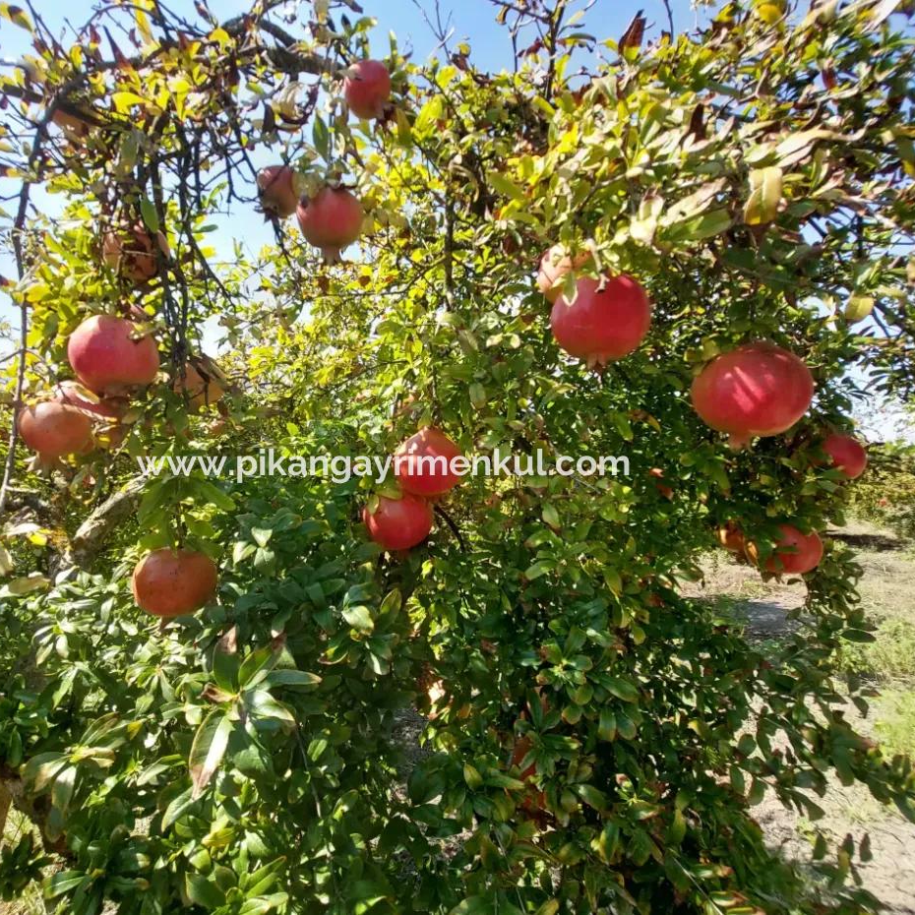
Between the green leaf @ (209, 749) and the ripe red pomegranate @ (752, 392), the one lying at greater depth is the ripe red pomegranate.
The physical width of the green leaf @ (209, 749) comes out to 0.02 metres.
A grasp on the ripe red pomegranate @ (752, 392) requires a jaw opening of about 0.10 metres.
